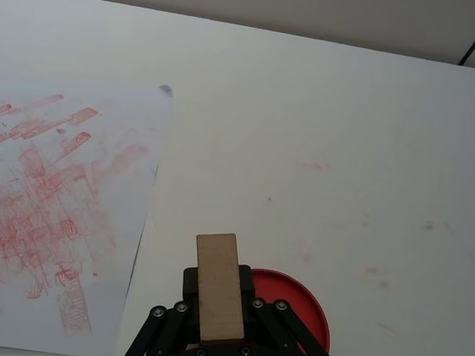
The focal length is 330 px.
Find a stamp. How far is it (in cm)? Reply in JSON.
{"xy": [218, 285], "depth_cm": 14.2}
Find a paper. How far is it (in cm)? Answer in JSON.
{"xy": [33, 176], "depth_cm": 21.5}
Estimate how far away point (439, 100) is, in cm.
30.3
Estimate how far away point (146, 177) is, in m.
0.223
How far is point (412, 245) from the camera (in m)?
0.212
